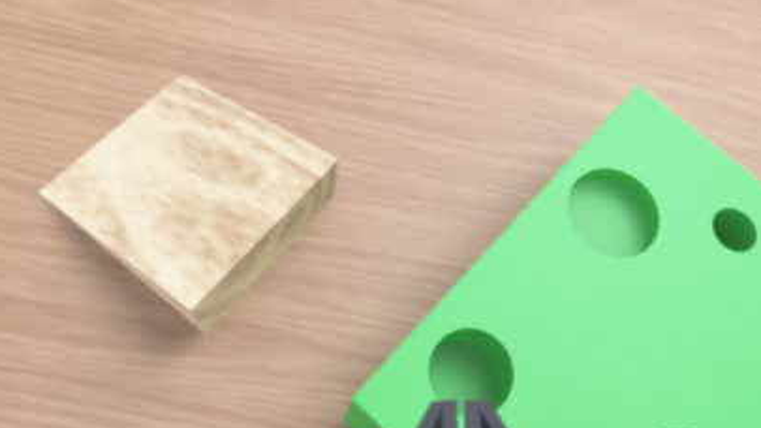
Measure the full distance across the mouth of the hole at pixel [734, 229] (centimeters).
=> 1.5
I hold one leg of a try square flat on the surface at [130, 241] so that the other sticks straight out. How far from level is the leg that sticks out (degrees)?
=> 68
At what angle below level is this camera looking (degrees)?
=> 68
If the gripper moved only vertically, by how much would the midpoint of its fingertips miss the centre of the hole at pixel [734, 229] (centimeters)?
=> 12.8
